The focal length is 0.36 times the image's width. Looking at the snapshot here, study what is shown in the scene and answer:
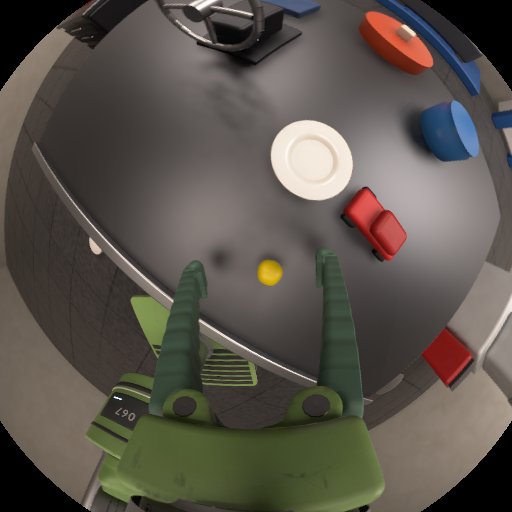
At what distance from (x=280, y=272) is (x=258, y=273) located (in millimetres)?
30

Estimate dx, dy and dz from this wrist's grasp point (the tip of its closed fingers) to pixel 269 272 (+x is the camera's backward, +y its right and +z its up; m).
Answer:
(-0.011, 0.013, -0.006)

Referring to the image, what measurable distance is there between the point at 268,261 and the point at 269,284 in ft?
0.105

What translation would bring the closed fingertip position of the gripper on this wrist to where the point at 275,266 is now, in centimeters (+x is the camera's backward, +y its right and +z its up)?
(-1.6, 2.2, 0.2)

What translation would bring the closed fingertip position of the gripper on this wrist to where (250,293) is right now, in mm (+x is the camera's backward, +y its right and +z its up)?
(-56, -14, -44)

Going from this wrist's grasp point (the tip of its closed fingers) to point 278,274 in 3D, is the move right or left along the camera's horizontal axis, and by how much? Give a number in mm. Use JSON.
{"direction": "right", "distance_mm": 25}

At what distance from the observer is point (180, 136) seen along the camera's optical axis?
22.2cm

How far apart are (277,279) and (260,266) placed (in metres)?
0.029

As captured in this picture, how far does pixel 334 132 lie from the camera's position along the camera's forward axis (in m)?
0.204

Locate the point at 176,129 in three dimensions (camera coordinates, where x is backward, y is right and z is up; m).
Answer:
(-0.218, -0.123, 0.196)

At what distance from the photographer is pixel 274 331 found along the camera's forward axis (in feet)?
1.019

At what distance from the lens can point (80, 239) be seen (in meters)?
1.147

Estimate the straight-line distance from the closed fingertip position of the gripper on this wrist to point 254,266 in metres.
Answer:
0.044

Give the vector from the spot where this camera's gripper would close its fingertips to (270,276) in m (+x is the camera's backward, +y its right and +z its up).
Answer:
(-0.011, 0.014, -0.011)

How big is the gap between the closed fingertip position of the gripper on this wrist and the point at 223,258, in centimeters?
6.9

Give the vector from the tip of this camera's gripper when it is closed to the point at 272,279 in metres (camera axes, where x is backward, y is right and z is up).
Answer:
(-0.012, 0.017, -0.016)

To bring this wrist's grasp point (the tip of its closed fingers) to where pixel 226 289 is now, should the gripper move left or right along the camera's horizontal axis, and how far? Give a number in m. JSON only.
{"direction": "left", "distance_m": 0.052}

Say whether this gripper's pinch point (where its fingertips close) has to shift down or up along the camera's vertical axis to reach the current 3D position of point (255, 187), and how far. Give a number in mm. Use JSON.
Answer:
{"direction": "up", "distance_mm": 111}

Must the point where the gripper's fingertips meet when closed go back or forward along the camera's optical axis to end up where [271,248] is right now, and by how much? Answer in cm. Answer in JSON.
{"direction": "forward", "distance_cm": 3.4}

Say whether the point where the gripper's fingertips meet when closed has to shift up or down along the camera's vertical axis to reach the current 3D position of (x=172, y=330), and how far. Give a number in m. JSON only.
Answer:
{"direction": "down", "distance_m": 0.030}
